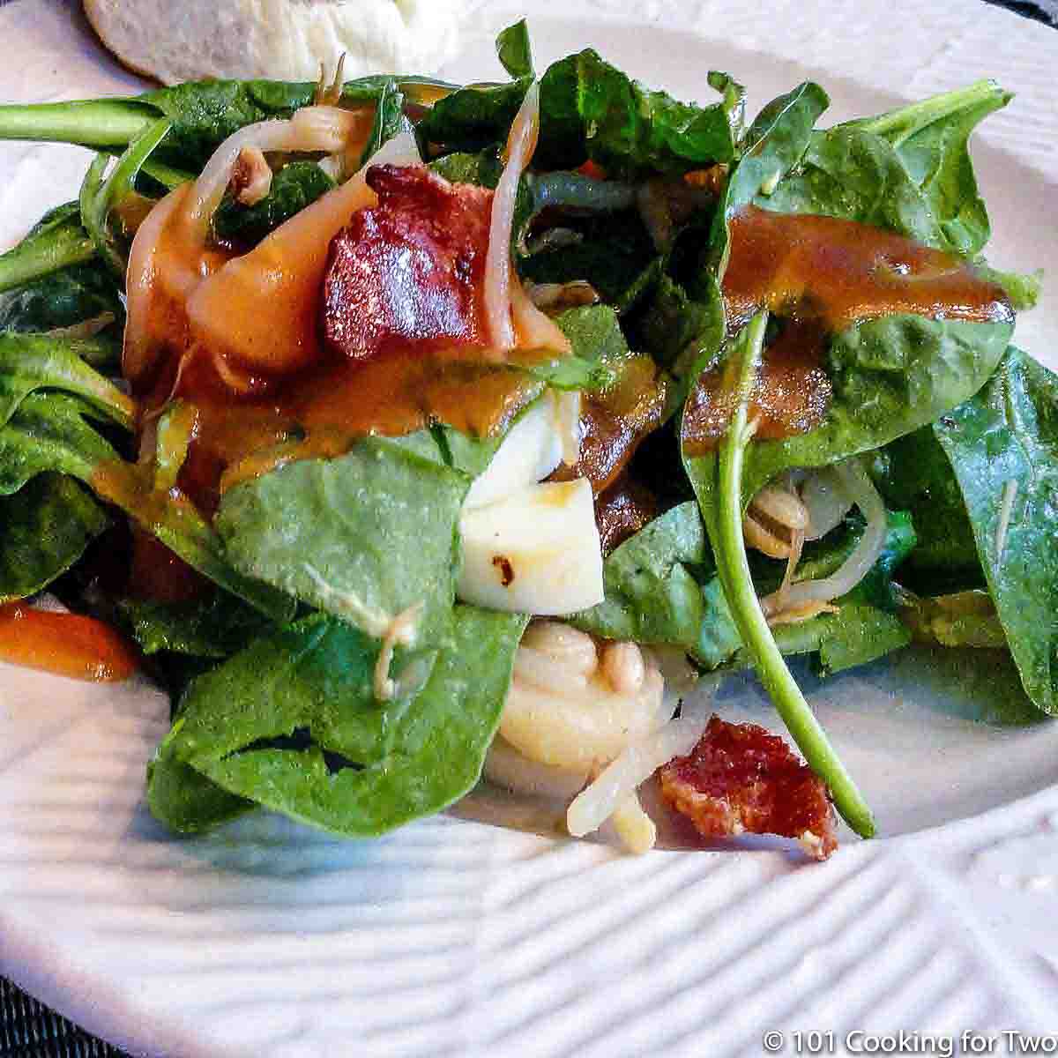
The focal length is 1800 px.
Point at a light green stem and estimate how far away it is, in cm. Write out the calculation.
Pixel: (752, 608)
Opposite edges: (752, 321), (858, 832)
Size in pixels = √((858 - 752)² + (832 - 321)²) = 522 px
Actual size ≈ 8.1 cm
Depth = focal length · actual size / size in pixels = 1800 · 8.1 / 522 = 27.9 cm
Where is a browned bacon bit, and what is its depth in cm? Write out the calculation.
Pixel: (409, 266)
Opposite edges: (365, 358), (450, 184)
Size in pixels = √((450 - 365)² + (358 - 184)²) = 194 px
Actual size ≈ 3.0 cm
Depth = focal length · actual size / size in pixels = 1800 · 3.0 / 194 = 27.8 cm
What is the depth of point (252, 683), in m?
0.27
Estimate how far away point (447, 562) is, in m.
0.26
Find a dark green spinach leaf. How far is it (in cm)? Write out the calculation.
Pixel: (340, 726)
Opposite edges: (153, 768), (506, 692)
Size in pixels = √((506 - 153)² + (768 - 692)²) = 361 px
Actual size ≈ 5.3 cm
Depth = focal length · actual size / size in pixels = 1800 · 5.3 / 361 = 26.4 cm
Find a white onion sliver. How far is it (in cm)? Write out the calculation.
Pixel: (506, 221)
Opposite edges: (493, 346), (533, 81)
Size in pixels = √((533 - 493)² + (346 - 81)²) = 268 px
Actual size ≈ 4.3 cm
Depth = focal length · actual size / size in pixels = 1800 · 4.3 / 268 = 28.9 cm
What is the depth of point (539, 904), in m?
0.26
